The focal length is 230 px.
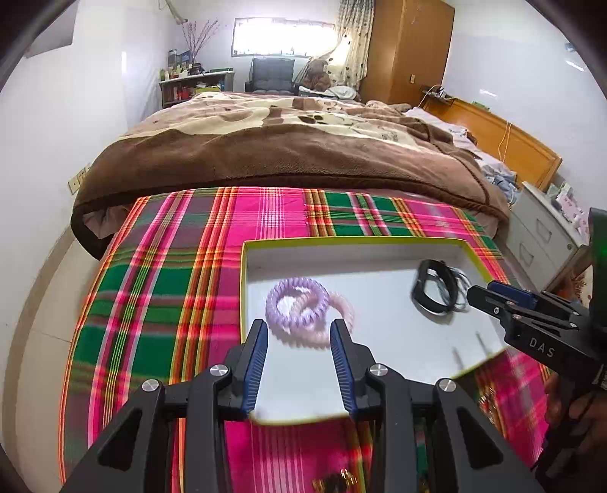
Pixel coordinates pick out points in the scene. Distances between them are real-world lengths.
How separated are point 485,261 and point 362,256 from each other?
0.23 m

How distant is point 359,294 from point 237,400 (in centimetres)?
17.0

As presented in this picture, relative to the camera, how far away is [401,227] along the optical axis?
0.995ft

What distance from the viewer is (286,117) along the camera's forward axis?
79.7cm

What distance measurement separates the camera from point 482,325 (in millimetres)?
203

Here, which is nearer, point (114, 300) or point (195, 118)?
point (114, 300)

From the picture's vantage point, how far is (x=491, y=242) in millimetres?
324

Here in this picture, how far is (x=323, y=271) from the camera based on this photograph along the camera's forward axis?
23.1 centimetres

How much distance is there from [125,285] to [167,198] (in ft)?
0.52

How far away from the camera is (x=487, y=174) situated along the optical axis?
0.86 meters

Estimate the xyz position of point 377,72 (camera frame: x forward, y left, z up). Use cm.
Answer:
(165.2, -77.4, 194.4)

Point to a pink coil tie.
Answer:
[340, 307]

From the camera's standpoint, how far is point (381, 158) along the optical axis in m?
0.67

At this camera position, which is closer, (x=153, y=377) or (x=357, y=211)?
(x=153, y=377)

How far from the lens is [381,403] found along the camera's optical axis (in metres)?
0.06

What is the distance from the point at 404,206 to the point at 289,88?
2.38 metres

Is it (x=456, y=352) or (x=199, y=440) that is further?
(x=456, y=352)

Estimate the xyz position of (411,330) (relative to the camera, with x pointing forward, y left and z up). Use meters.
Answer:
(0.195, -0.104, -0.061)

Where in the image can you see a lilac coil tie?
(296,300)
